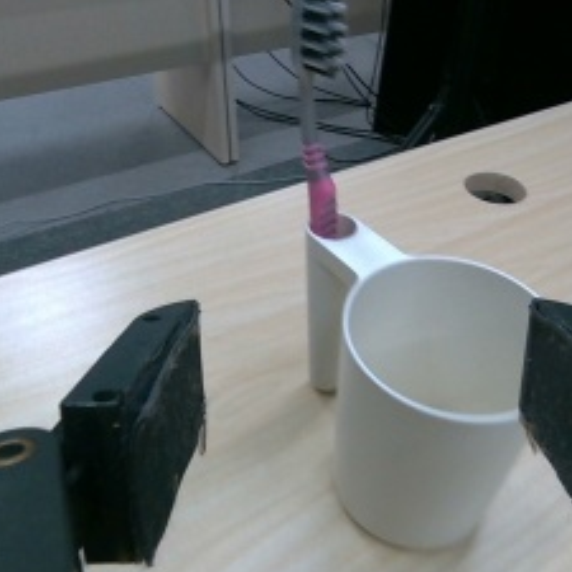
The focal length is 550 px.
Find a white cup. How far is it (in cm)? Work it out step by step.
Position in the image: (420, 319)
Edge pixels: (398, 544), (422, 258)
Span in pixels = sqrt((422 - 398)**2 + (544 - 258)**2) = 287 px
Actual span ~ 11.3 cm
Distance from the camera = focal length * actual span / span in pixels = 550 * 11.3 / 287 = 21.7 cm
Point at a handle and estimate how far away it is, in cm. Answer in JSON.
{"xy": [344, 258], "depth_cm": 20.8}
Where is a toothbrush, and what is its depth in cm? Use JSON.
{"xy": [313, 41], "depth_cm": 18.0}
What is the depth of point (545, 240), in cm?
39.0
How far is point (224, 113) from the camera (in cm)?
161.7
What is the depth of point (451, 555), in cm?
22.3
